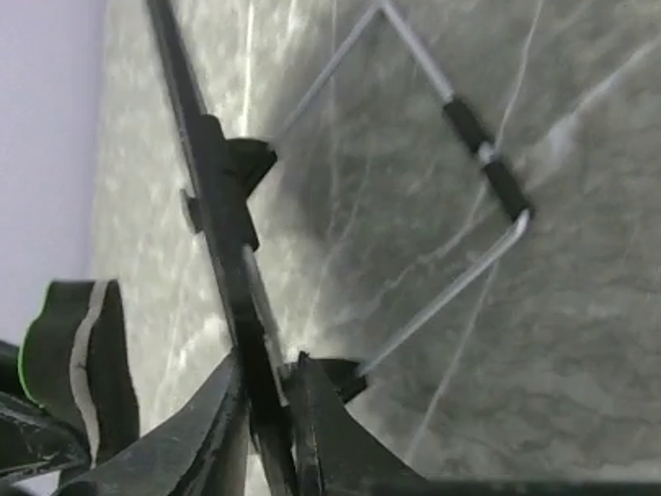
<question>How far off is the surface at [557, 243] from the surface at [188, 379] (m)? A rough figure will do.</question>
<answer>Somewhere around 0.37 m.</answer>
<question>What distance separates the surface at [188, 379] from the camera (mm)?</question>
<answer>516 mm, roughly.</answer>
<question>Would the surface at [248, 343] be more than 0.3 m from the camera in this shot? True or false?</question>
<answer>false</answer>
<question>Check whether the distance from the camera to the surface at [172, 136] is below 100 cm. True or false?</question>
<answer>true</answer>
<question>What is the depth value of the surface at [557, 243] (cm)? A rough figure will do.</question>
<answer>Somewhere near 23 cm.</answer>
